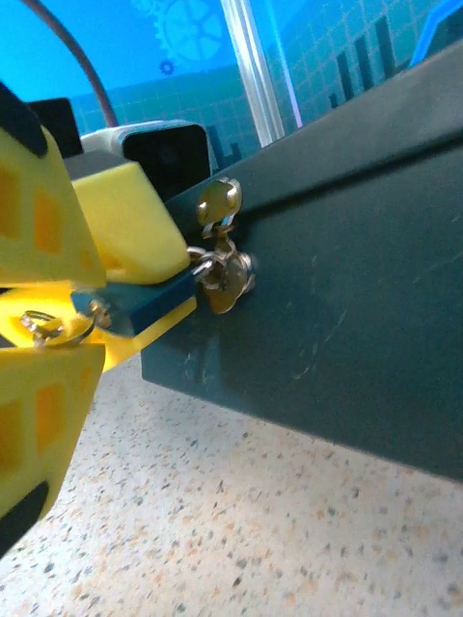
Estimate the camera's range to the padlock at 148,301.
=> 0.093 m.
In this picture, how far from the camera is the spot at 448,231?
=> 0.066 m.
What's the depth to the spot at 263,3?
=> 0.716 m.
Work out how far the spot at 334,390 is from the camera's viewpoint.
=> 0.089 m.
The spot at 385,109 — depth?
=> 0.072 m.
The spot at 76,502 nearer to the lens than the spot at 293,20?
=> Yes.
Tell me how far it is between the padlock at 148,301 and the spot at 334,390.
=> 0.049 m.
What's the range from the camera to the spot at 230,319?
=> 0.116 m.
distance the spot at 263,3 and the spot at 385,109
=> 0.848 m.
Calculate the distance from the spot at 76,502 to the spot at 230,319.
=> 0.118 m.
